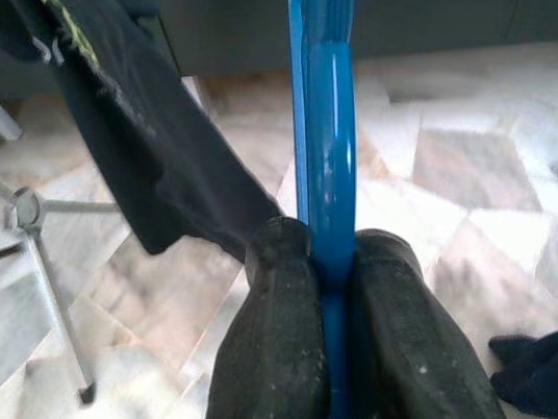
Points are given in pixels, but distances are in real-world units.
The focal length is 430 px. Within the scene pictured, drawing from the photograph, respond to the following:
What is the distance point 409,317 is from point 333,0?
54 millimetres

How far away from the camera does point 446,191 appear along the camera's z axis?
3.274 ft

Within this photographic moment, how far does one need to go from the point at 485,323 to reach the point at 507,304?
0.064 meters

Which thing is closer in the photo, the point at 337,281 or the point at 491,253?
the point at 337,281

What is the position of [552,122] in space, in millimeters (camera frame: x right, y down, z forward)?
(723, -230, 1086)

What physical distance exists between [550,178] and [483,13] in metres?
0.417

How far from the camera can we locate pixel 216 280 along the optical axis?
934 mm

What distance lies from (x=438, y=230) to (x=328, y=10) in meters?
0.935

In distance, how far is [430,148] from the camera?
3.565ft

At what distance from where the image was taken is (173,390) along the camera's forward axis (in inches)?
31.66

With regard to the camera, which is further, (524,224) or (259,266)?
(524,224)

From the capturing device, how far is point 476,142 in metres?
1.078

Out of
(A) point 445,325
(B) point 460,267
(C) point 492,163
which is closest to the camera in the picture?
(A) point 445,325

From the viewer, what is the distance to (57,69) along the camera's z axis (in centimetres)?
49.1

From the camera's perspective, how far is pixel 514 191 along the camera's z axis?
0.973 meters

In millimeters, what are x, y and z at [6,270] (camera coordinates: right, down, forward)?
(-649, 146, 1023)

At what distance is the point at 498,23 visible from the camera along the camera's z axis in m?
0.904

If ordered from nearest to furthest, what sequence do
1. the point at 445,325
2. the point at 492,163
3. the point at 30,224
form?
the point at 445,325 < the point at 30,224 < the point at 492,163

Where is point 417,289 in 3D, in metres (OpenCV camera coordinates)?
(0.022, 0.013, 0.067)

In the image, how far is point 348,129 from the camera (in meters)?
0.076

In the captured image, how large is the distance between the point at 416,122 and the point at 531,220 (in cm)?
39.7

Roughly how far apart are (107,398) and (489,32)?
1.105 meters
